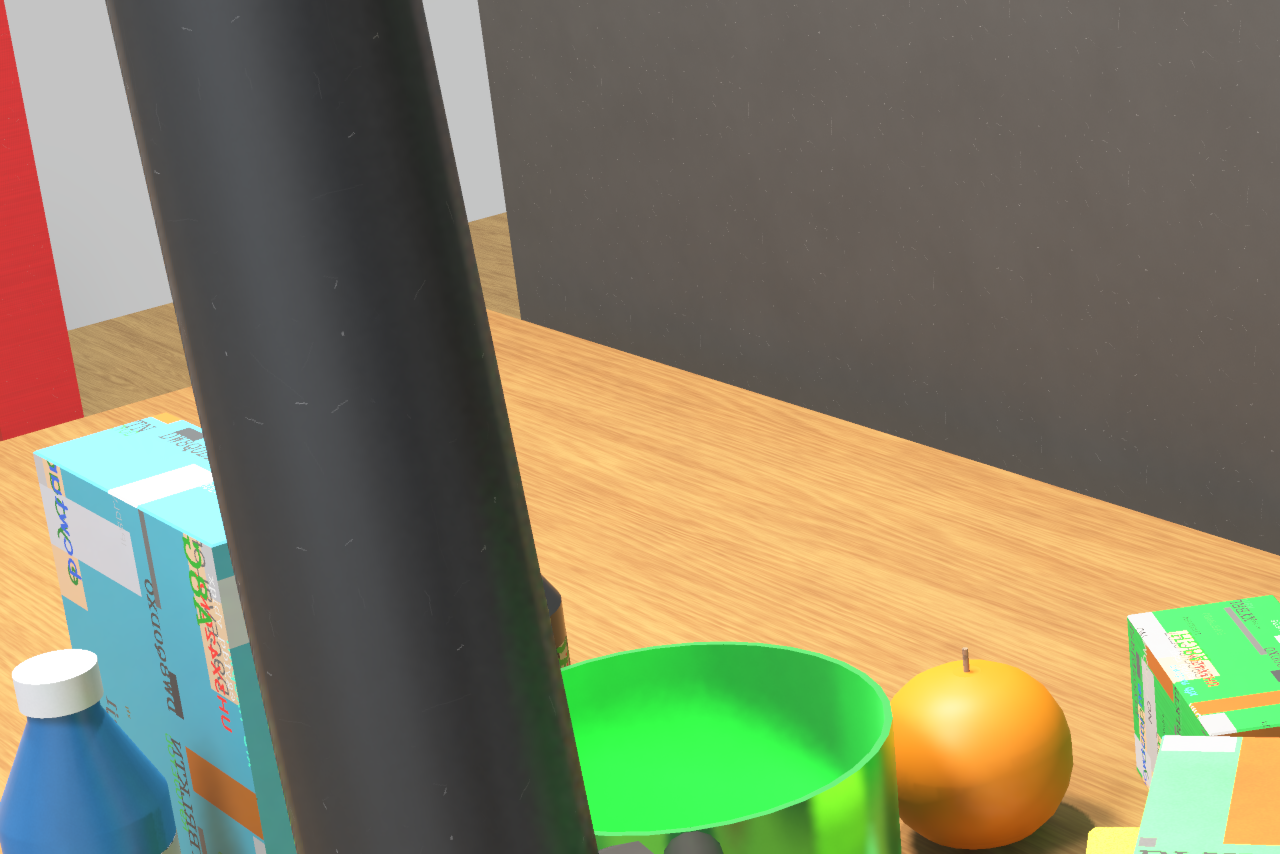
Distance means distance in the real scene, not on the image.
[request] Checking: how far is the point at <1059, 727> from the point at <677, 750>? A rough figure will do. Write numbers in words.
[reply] one hundred fifty-eight millimetres
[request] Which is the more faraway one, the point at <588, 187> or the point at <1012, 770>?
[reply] the point at <588, 187>
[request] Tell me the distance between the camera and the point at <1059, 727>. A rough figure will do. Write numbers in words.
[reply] one thousand seventy-eight millimetres
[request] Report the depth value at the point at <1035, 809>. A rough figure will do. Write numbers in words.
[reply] one thousand seventy millimetres
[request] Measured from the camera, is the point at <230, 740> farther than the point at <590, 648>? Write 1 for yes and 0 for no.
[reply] 0
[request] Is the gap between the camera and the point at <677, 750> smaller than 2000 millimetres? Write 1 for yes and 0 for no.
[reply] 1
